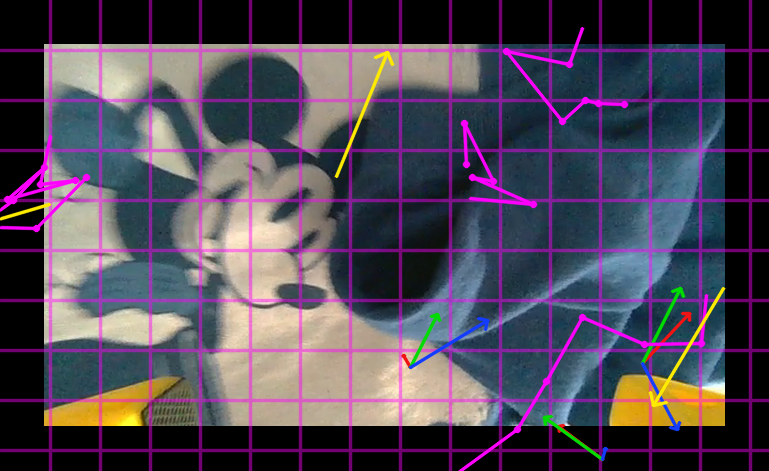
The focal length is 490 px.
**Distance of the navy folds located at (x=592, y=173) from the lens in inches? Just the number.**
5.6

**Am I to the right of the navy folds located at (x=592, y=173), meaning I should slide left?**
Nope

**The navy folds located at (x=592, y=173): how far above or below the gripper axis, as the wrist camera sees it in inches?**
up 0.9

